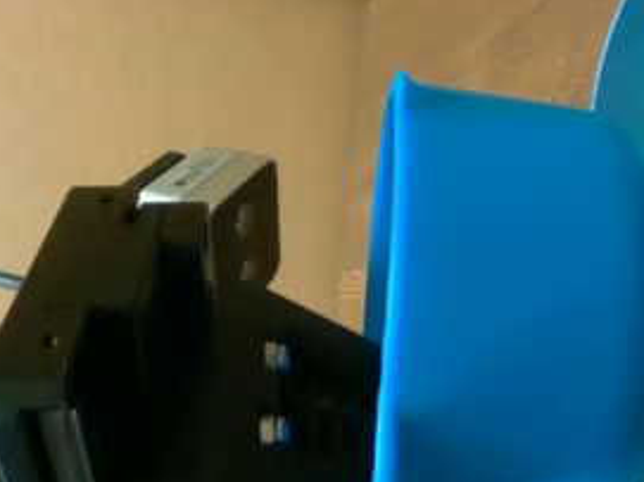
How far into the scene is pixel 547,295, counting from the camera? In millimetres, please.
~100 mm
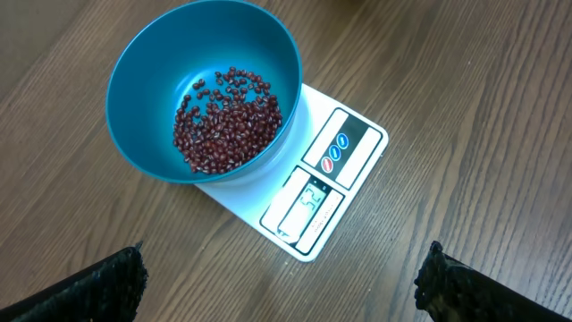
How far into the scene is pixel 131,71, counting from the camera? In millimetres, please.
~261 mm
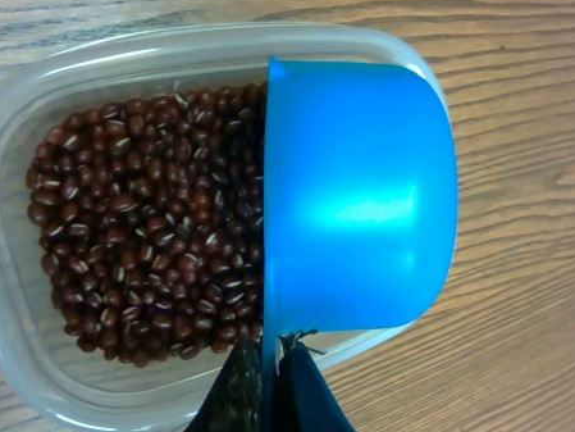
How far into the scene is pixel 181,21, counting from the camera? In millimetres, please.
~178 mm
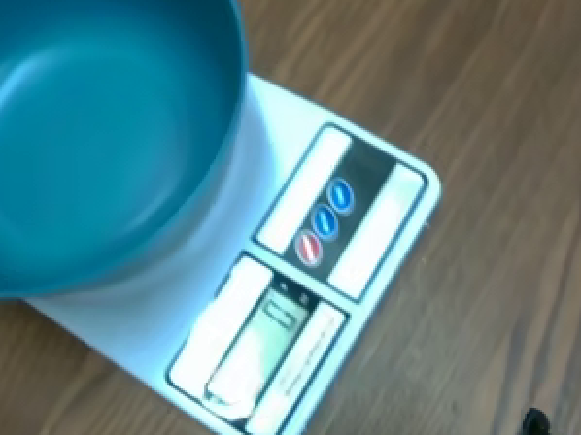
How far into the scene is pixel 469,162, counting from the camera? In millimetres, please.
~315 mm
